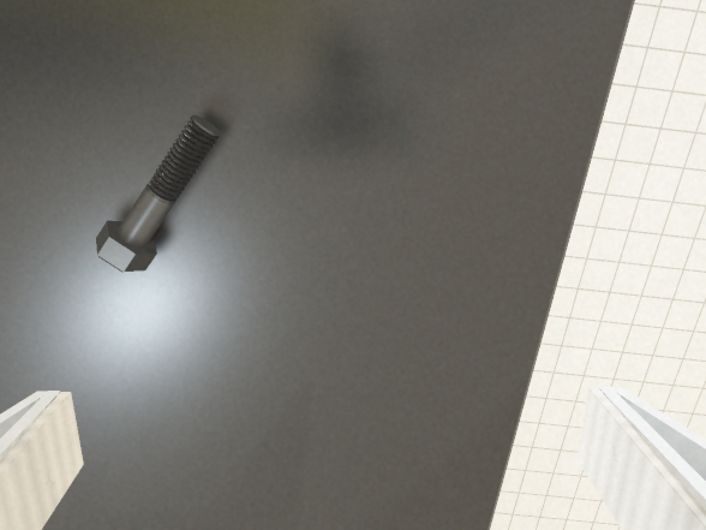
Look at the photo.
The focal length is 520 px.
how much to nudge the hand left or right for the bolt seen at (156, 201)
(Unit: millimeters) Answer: I'd say 62 mm left.
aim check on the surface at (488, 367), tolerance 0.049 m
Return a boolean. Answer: False
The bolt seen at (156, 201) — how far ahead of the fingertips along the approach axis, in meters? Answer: About 0.114 m, forward only.
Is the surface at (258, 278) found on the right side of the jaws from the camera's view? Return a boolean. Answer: False
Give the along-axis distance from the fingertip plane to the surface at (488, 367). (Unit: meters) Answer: It's 0.129 m.
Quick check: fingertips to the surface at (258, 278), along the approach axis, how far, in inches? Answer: Looks like 5.1 in.
